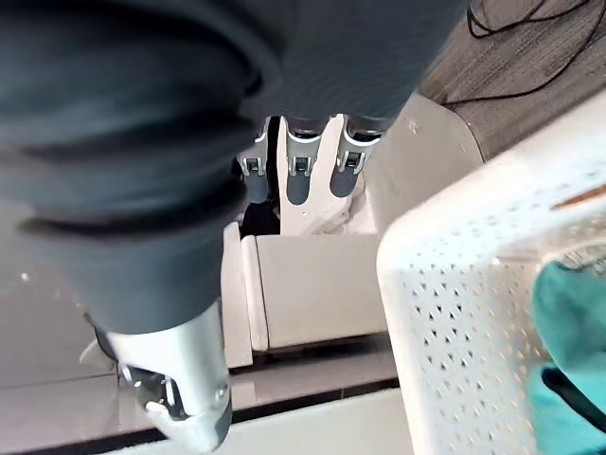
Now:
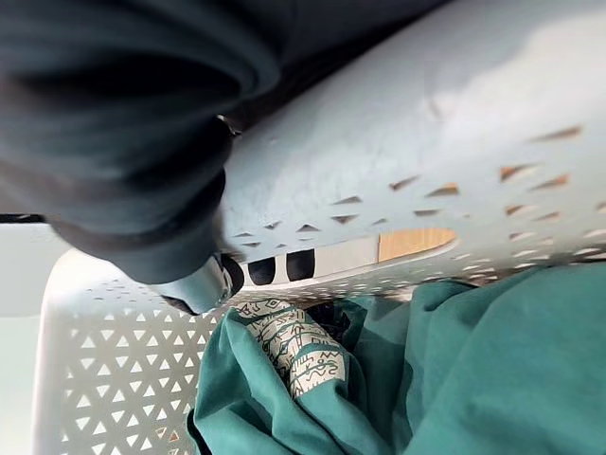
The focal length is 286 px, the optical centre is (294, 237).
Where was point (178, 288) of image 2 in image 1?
moved
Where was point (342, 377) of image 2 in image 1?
out of view
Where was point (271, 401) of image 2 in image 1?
out of view
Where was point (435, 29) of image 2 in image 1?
out of view
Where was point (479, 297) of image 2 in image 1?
out of view
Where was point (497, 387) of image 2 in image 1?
out of view
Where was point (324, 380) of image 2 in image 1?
out of view
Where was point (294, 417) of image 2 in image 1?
out of view
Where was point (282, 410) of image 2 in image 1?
out of view
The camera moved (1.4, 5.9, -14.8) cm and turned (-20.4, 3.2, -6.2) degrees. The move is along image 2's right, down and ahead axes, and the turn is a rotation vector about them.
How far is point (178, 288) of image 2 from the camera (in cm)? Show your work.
In image 1: it moved, so can't triangulate
Depth ≈ 7.8 cm
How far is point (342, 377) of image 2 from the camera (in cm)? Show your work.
In image 1: out of view, so can't triangulate
Depth ≈ 14.4 cm
